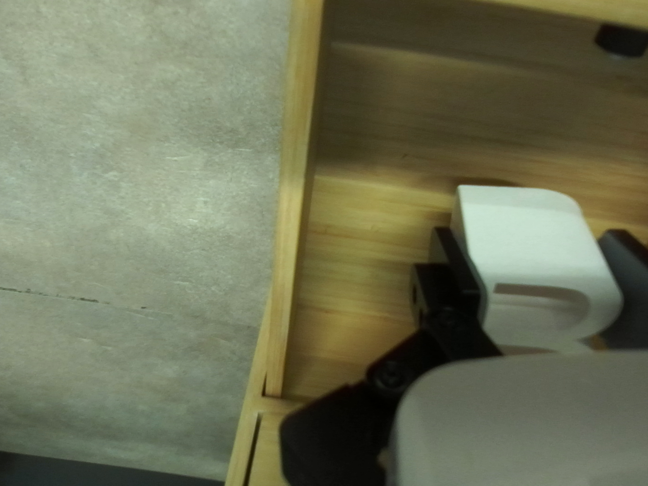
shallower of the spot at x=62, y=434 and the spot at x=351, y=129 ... The spot at x=351, y=129.
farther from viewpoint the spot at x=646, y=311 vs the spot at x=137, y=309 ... The spot at x=137, y=309.
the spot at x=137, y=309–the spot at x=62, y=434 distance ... 259 millimetres.
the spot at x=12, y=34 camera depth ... 176 millimetres.
